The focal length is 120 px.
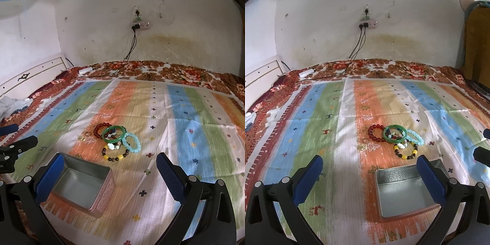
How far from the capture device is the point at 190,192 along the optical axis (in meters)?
0.06

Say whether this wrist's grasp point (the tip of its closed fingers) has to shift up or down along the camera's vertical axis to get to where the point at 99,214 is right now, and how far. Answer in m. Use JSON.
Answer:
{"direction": "down", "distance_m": 0.131}

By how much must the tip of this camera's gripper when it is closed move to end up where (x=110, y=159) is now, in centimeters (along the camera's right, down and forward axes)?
(-2.0, 5.9, 16.4)

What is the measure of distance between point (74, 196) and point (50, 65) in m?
1.30

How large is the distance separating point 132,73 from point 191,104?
55.7 centimetres

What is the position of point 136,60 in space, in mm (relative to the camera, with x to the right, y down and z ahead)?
(149, -589, 1000)

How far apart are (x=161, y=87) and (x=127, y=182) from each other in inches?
23.21

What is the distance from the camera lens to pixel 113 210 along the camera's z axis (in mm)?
180

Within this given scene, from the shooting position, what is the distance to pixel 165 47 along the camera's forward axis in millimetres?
846

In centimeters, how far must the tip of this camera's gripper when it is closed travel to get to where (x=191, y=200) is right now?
9.6

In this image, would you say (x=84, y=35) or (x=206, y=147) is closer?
(x=206, y=147)

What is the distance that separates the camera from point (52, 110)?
21.17 inches

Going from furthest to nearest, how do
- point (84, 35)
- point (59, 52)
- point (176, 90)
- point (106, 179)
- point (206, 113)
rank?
point (59, 52), point (84, 35), point (176, 90), point (206, 113), point (106, 179)

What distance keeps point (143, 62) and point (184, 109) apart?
71.7cm

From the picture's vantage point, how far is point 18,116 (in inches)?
19.83

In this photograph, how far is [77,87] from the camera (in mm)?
766

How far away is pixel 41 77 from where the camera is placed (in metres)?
0.89

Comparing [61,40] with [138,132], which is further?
[61,40]

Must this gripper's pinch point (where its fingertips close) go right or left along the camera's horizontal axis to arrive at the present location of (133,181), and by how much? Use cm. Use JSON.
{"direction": "right", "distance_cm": 3.7}

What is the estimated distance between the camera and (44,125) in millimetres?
434

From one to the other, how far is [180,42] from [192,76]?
33.9 cm

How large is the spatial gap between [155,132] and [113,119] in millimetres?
167

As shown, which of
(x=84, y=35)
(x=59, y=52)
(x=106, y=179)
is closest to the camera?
(x=106, y=179)

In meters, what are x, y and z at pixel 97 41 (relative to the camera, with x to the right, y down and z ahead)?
(-0.234, -0.842, 0.967)

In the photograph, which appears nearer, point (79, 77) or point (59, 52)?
point (79, 77)

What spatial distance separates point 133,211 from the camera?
17.3 cm

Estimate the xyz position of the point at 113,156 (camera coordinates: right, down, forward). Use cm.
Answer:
(-2.3, 9.3, 30.6)
